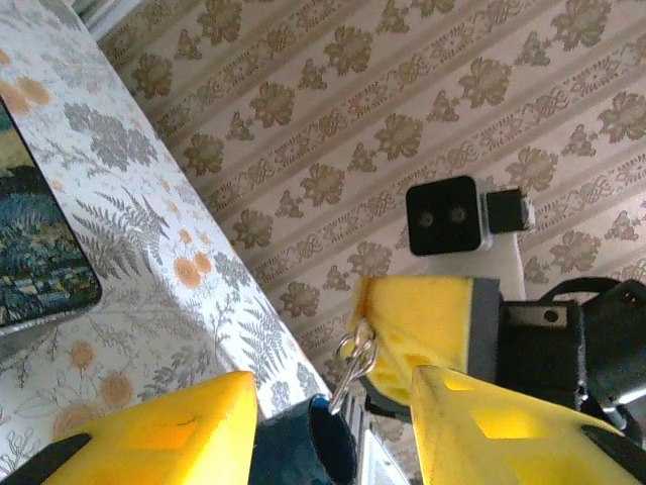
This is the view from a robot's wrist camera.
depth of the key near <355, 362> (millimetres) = 144
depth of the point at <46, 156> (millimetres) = 365
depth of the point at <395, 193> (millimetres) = 596
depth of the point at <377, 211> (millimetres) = 607
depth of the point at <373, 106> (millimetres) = 571
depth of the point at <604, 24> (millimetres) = 507
